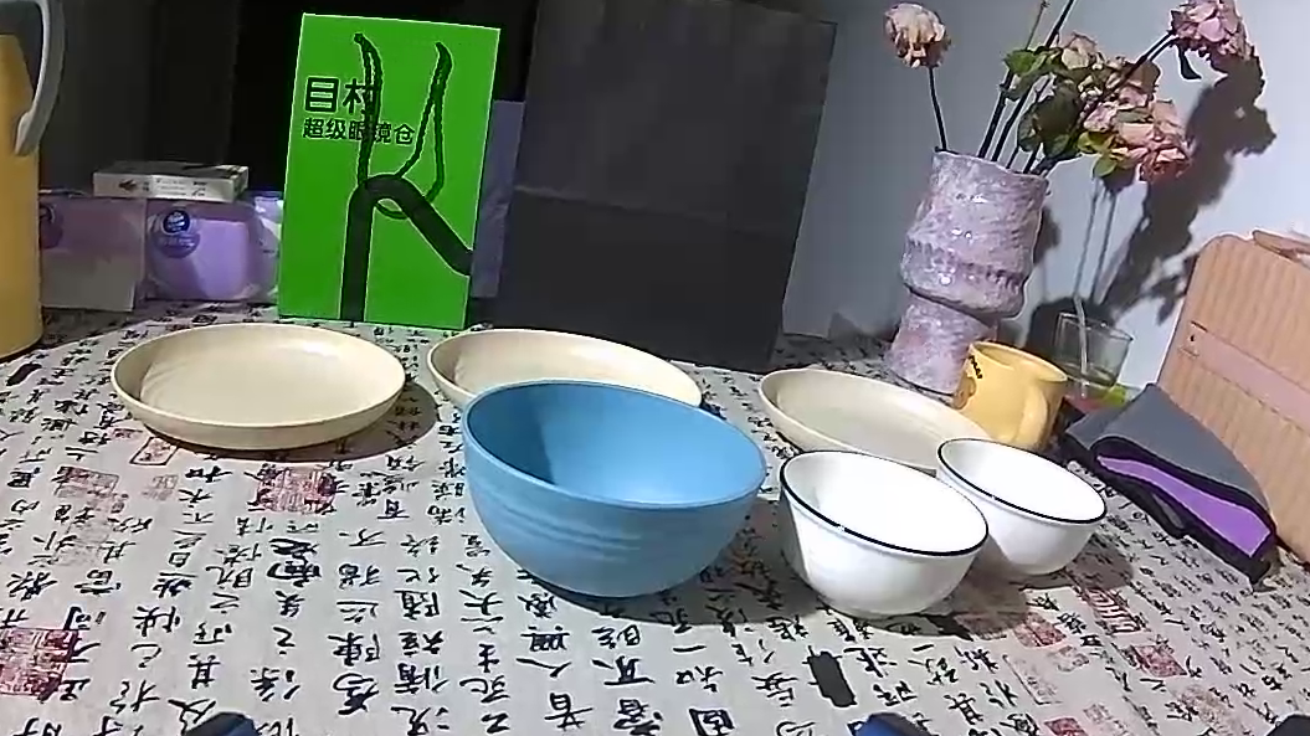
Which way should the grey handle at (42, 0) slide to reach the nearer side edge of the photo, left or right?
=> left
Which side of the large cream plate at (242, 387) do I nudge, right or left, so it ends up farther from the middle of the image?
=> right
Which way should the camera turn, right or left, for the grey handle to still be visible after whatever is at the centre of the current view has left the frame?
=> left
